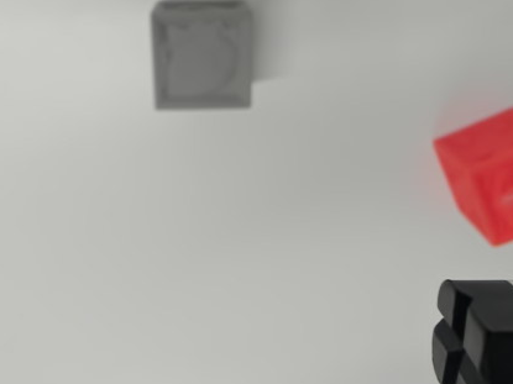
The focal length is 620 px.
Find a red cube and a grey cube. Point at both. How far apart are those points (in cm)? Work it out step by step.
Red cube: pixel (506, 163), depth ≈ 35.3 cm
Grey cube: pixel (200, 36), depth ≈ 33.5 cm
Offset in the image plane ≈ 18.4 cm
Depth offset = 35.3 - 33.5 = 1.8 cm
Distance = √(offset in the image plane² + depth offset²) = √(18.4² + 1.8²) = 18.5 cm
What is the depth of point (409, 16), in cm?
38.2
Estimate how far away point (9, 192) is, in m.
0.419
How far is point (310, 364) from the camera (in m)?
0.455
